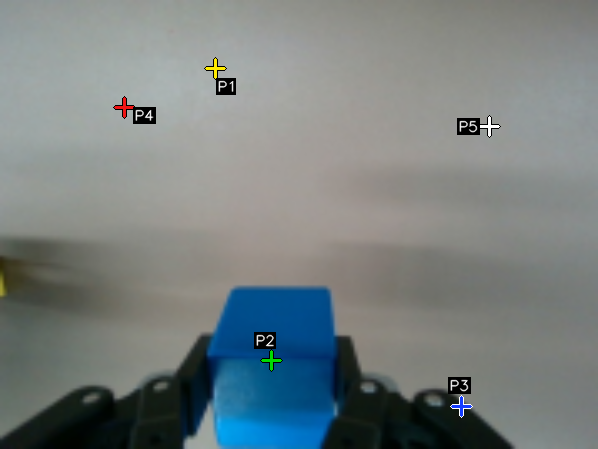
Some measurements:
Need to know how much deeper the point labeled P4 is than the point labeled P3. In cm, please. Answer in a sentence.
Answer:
My estimate is 23.5 cm.
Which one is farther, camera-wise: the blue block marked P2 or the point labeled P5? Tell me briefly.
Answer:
Looks like the point labeled P5.
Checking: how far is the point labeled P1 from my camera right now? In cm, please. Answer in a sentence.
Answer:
The point labeled P1 sits about 32.3 cm away.
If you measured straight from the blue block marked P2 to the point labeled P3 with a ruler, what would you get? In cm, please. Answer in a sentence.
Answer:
They're about 6.4 cm apart.
